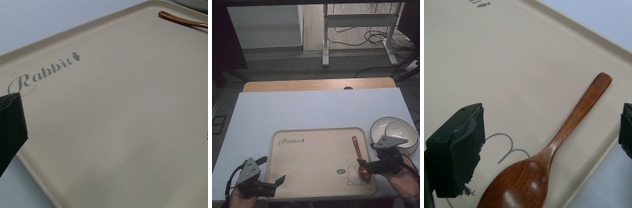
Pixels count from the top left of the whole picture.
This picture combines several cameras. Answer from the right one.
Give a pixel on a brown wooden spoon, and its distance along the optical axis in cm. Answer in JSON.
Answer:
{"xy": [548, 158], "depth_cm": 15.5}

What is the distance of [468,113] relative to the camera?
86mm

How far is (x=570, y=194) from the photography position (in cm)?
14.2

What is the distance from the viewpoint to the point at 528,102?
0.634ft

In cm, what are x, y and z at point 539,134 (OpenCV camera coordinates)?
(1.1, 2.9, 17.6)

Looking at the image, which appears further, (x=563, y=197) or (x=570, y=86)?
(x=570, y=86)

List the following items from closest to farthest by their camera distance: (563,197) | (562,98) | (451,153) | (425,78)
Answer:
(451,153) < (563,197) < (562,98) < (425,78)

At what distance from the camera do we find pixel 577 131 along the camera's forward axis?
17.5cm

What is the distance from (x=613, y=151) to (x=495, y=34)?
197 millimetres

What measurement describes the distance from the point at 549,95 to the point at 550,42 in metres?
0.079

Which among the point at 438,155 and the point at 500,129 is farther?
the point at 500,129

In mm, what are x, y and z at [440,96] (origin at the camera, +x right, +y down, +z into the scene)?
(-93, -8, 203)

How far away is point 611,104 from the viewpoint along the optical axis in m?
0.187

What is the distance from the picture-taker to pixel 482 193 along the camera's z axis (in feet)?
0.502

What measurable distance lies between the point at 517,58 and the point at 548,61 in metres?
0.037

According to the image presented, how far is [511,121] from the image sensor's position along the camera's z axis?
18.4cm

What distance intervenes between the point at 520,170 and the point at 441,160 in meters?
0.091

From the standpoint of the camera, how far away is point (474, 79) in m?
0.213
